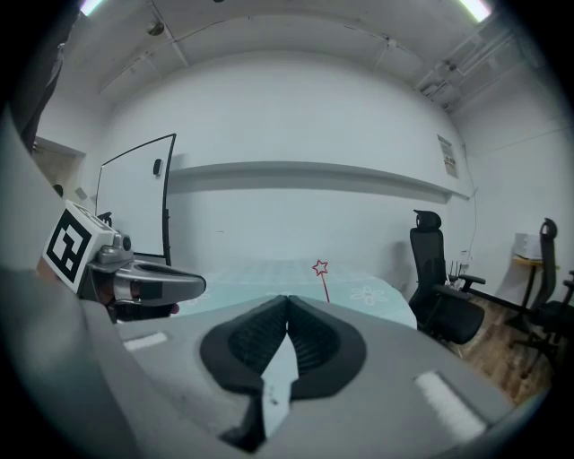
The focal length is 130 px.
How far away from the viewer does pixel column 311, row 172 sit?
a) 105 cm
b) 215 cm
-> a
Would you say pixel column 219, row 281 is behind pixel column 225, row 208, depth-wise, from the camera's view?
a) No
b) Yes
-> a
Can you measure pixel column 250, row 107 to pixel column 223, row 193?
a) 17 cm
b) 36 cm
c) 75 cm
-> c
